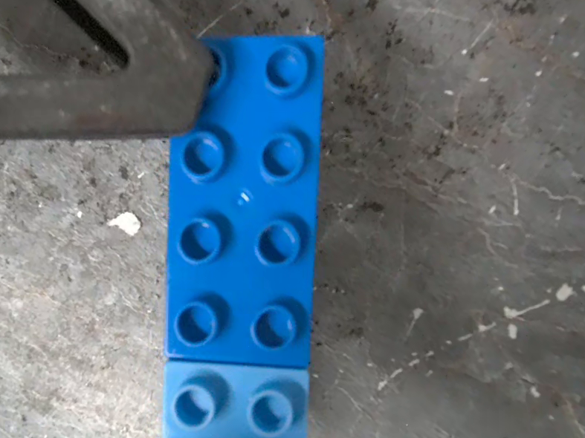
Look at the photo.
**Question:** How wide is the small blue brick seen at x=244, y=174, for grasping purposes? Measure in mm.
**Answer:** Approx. 31 mm

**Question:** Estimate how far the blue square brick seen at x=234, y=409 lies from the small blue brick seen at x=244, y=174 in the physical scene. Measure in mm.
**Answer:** Approx. 47 mm

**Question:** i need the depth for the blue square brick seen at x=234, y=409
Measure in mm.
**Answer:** Approx. 108 mm

